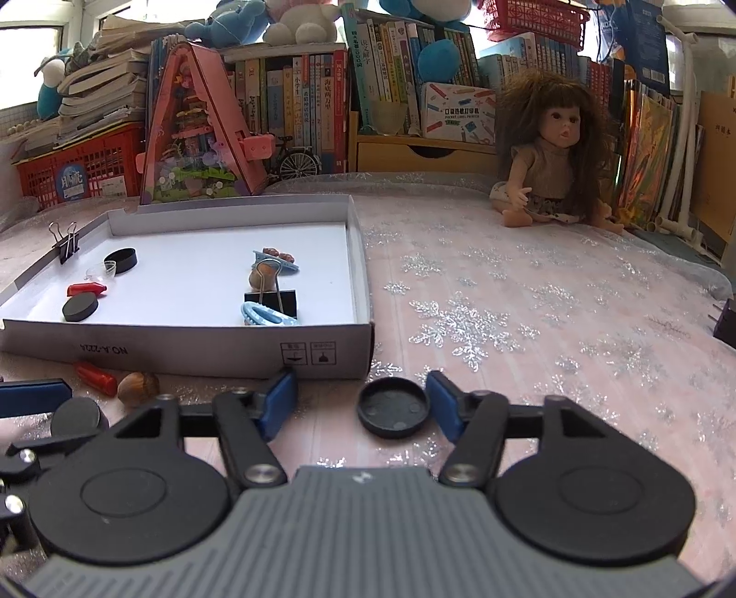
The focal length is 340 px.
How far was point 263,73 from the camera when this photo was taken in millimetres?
481

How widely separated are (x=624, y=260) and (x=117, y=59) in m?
0.829

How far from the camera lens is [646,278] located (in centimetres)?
29.5

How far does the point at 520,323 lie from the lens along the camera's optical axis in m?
0.224

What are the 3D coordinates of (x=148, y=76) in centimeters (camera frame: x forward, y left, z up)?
(42.1, 37.5, 37.7)

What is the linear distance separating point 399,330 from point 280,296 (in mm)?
77

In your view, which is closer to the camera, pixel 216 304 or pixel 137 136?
pixel 216 304

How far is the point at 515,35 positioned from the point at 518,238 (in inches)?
17.32

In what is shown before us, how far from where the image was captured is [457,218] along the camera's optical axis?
41.4cm

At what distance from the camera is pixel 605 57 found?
430 mm

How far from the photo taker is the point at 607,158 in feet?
1.278

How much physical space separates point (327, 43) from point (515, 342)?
519 mm

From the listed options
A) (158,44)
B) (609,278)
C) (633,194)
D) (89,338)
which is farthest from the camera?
(633,194)

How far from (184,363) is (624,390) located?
25.7 cm

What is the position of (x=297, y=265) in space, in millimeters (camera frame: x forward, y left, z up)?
(270, 52, 22)

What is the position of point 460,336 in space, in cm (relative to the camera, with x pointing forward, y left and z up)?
(21.1, -6.2, -2.7)

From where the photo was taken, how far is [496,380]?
17.7 cm

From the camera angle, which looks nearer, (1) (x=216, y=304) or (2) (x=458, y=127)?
(1) (x=216, y=304)

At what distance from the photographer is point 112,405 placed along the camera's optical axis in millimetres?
140

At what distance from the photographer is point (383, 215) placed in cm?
40.4

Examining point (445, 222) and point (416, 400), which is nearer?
point (416, 400)

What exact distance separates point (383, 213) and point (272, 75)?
13.39 inches

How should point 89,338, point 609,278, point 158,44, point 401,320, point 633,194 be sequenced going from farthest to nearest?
point 633,194 → point 158,44 → point 609,278 → point 401,320 → point 89,338
